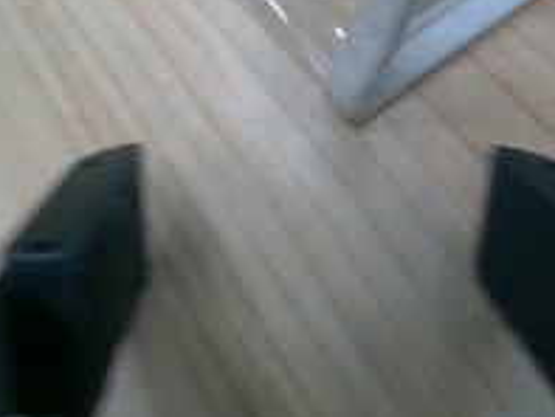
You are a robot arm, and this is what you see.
The surface at (316, 204) is how far from the camera? No need to be exact. Answer: From where the picture was taken, the surface at (316, 204) is about 11cm away.
Looking at this photo, what's the depth of the surface at (190, 162)? No need to be exact. Answer: The distance between the camera and the surface at (190, 162) comes out to 12cm.
Between the surface at (432, 57) and the surface at (94, 395), which is further from where the shot was taken? Answer: Of the surface at (94, 395) and the surface at (432, 57), the more distant from the viewpoint is the surface at (432, 57).
Would the surface at (502, 100) be more than 5.8cm from the camera in this shot? Answer: yep
Report the depth value at the surface at (283, 66). No need to be exact. Answer: Judging by eye, the surface at (283, 66) is 13cm from the camera.
